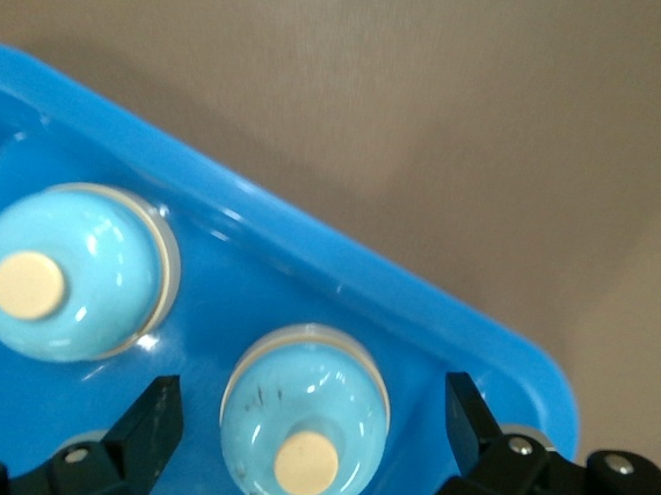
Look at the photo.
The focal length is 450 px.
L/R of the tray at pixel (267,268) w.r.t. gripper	Left
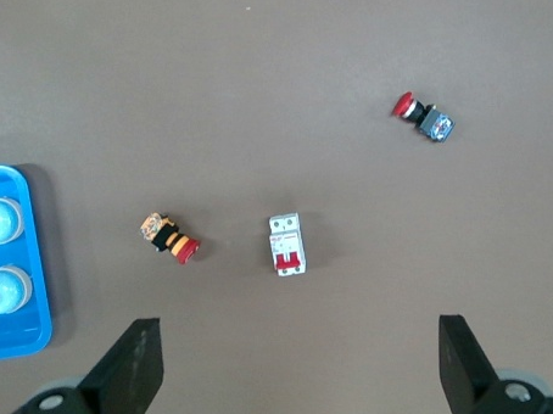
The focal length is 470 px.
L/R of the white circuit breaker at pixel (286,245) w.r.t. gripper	Left
